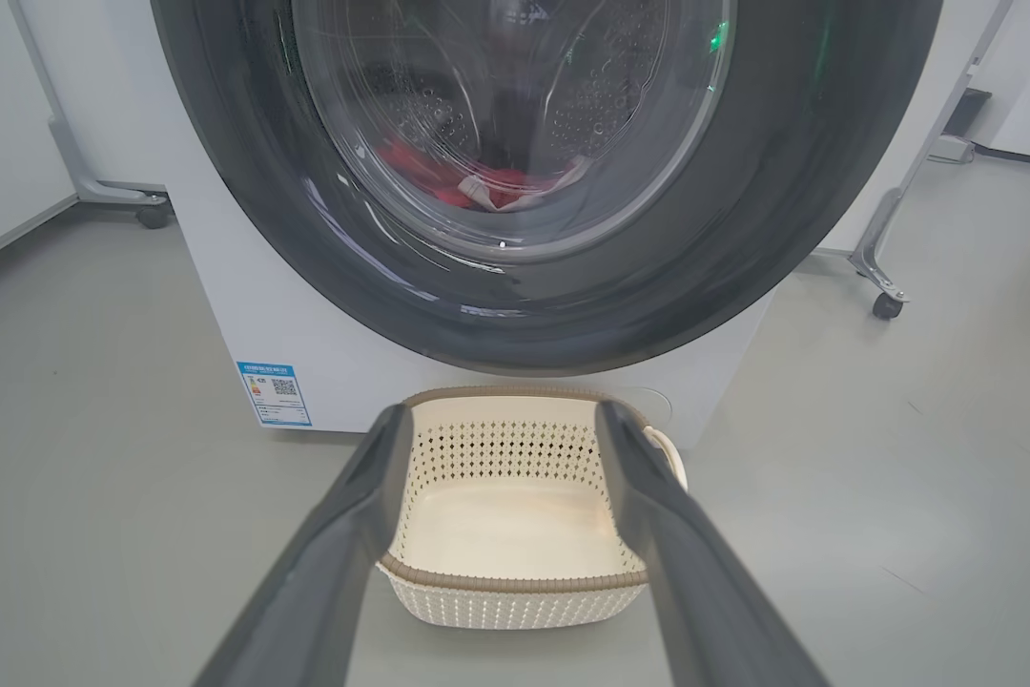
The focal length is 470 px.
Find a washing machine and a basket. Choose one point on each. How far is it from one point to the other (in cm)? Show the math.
Washing machine: pixel (510, 189), depth ~ 44.1 cm
Basket: pixel (506, 559), depth ~ 50.8 cm
Difference across the image ~ 37.7 cm
Depth difference = 50.8 - 44.1 = 6.7 cm
Distance = sqrt(difference across the image**2 + depth difference**2) = sqrt(37.7**2 + 6.7**2) = 38.3 cm
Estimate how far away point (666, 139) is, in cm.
37.7
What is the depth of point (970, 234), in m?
1.466
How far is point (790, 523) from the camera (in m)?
0.579
